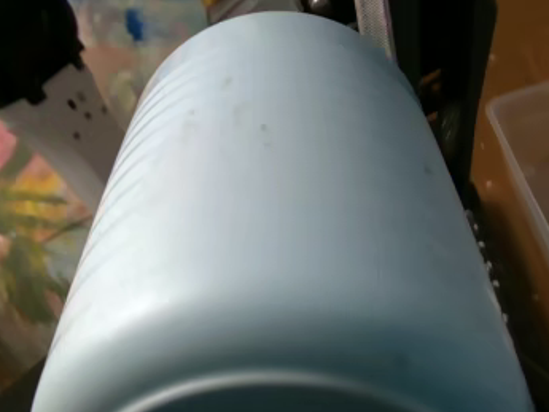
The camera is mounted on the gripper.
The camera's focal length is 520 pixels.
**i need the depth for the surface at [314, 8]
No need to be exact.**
approx. 5 in

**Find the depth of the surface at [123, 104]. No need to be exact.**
approx. 41 in

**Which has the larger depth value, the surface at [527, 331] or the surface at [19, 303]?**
the surface at [19, 303]

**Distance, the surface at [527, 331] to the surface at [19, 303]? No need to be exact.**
approx. 56 in

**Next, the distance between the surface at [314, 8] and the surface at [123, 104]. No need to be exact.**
approx. 38 in

